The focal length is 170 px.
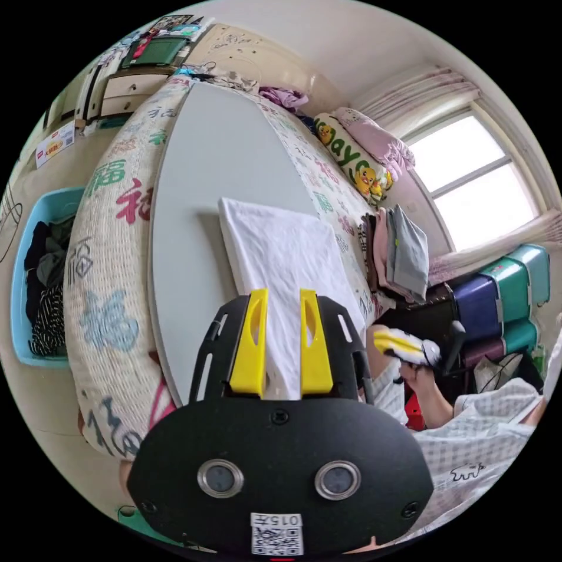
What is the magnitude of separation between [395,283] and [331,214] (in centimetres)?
40.5

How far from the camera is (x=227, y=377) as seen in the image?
62 millimetres

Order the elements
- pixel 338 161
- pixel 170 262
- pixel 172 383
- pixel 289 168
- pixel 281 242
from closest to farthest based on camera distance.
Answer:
pixel 172 383
pixel 170 262
pixel 281 242
pixel 289 168
pixel 338 161

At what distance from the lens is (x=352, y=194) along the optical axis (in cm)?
103.1

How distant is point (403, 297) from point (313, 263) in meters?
0.625

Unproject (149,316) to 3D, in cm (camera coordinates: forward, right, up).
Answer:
(17.7, -17.5, -4.5)

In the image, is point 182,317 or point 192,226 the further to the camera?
point 192,226

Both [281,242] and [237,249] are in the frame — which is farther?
[281,242]

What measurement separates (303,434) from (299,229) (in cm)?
39.0

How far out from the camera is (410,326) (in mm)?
850

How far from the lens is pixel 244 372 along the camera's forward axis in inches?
2.56

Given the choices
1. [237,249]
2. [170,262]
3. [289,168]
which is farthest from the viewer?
[289,168]

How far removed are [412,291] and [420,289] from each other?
42 millimetres

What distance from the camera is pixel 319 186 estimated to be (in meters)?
0.669

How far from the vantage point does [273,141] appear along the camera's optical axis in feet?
1.880

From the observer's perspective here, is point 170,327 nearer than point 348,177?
Yes

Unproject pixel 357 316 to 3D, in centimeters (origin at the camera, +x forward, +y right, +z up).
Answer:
(43.6, 21.8, -10.0)

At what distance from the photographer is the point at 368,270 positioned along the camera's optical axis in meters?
0.667

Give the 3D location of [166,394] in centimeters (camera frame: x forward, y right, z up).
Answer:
(14.9, -14.5, -14.1)

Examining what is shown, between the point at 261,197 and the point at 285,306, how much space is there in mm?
273

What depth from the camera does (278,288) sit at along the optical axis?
0.296 m

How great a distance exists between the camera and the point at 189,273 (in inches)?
8.64

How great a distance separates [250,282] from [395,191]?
190.5 cm
